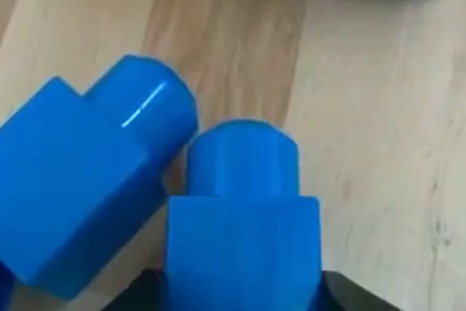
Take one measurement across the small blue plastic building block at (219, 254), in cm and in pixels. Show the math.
True size ~ 3.0 cm
Endpoints: (166, 254), (320, 254)
Size in the image = 320 - 166 = 154 px
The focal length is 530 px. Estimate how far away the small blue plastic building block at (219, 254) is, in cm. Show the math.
Distance from the camera = focal length * true size / size in the image = 530 * 3.0 / 154 = 10.3 cm
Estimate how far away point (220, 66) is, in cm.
15.2
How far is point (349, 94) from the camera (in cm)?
14.6
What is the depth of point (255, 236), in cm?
10.2
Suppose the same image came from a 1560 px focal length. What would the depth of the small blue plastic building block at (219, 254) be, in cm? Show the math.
Distance from the camera = focal length * true size / size in the image = 1560 * 3.0 / 154 = 30.4 cm
